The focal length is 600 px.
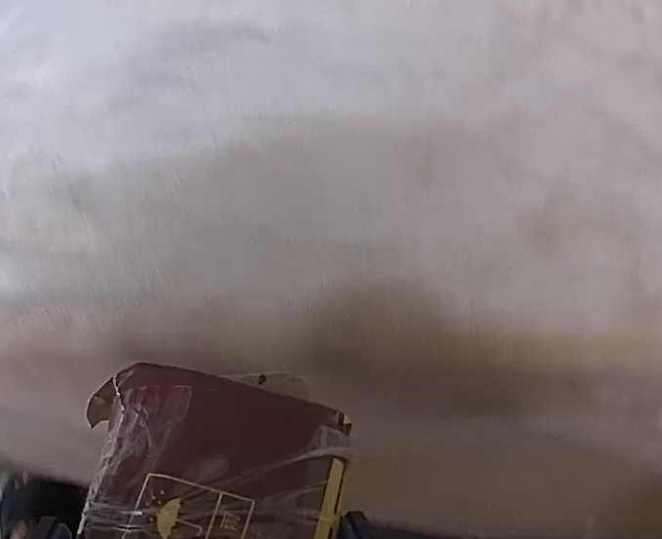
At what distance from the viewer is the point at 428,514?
0.282m

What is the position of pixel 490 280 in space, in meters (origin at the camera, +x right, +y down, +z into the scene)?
(0.054, 0.002, 0.200)

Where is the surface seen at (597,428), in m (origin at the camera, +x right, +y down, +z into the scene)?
(0.102, 0.053, 0.202)

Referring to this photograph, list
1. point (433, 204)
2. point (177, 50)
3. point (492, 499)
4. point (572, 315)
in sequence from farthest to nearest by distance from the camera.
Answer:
point (177, 50) → point (492, 499) → point (433, 204) → point (572, 315)

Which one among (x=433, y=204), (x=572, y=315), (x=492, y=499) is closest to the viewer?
(x=572, y=315)

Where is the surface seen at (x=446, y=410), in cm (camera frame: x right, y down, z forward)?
(4.2, 4.9, 20.8)

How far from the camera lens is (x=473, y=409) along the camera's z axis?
206mm

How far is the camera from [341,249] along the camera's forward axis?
219 mm

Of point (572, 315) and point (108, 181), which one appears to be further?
point (108, 181)

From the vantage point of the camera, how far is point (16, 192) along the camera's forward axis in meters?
0.291

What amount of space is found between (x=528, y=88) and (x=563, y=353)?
0.136 m

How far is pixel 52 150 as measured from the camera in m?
0.307

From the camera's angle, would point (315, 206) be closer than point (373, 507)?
Yes

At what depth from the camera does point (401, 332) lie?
0.195 meters

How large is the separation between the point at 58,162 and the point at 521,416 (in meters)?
0.258

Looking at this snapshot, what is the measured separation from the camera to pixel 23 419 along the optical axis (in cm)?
26.6

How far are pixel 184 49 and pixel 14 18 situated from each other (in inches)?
10.98

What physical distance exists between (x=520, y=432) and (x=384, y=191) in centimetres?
10.4

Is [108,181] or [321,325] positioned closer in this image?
[321,325]

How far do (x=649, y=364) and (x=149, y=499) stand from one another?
0.160 m

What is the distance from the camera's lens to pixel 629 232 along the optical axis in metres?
0.202

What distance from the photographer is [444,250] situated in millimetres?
211

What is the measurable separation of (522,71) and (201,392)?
0.759 ft
